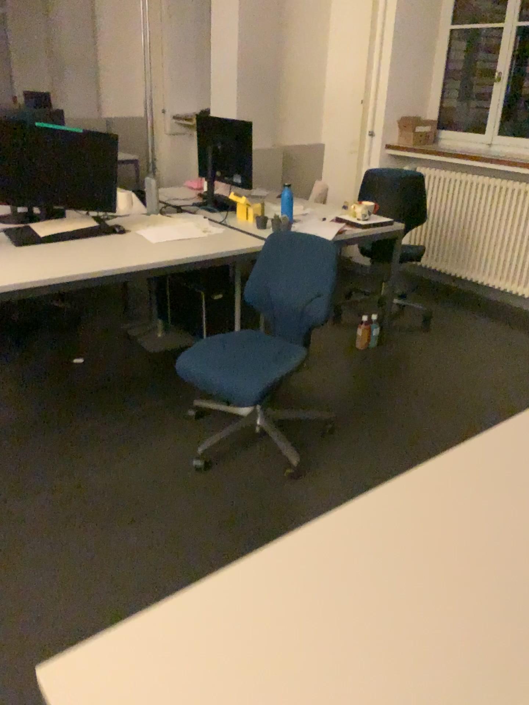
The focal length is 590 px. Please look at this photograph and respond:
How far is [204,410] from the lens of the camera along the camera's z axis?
2762 mm

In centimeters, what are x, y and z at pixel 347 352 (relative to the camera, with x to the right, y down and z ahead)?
(49, 5, 343)

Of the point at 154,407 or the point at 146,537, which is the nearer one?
the point at 146,537

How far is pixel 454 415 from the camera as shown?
9.19 ft

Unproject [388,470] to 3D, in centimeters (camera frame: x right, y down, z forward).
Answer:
(51, 51, 238)

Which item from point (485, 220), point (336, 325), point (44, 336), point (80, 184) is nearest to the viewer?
point (80, 184)

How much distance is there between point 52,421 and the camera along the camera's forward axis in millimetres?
2658

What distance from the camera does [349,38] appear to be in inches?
170

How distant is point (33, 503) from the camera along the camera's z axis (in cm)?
214

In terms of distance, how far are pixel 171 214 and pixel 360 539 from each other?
2719 mm

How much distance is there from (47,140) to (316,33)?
278 cm

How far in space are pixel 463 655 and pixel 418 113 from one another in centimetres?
437

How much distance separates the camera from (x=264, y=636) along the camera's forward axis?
0.81 m

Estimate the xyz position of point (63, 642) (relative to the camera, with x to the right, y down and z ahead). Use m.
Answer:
(-0.54, 0.81, 1.60)

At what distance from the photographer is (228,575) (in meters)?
0.92

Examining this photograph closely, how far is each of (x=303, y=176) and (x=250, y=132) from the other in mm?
662

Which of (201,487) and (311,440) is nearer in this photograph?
(201,487)

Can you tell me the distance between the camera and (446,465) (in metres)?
1.21

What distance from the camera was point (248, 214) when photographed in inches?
127

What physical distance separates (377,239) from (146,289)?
5.24ft

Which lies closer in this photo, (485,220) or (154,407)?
(154,407)

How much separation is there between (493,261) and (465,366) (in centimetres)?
124

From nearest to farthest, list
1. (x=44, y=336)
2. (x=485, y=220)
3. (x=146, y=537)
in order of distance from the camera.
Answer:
(x=146, y=537) < (x=44, y=336) < (x=485, y=220)
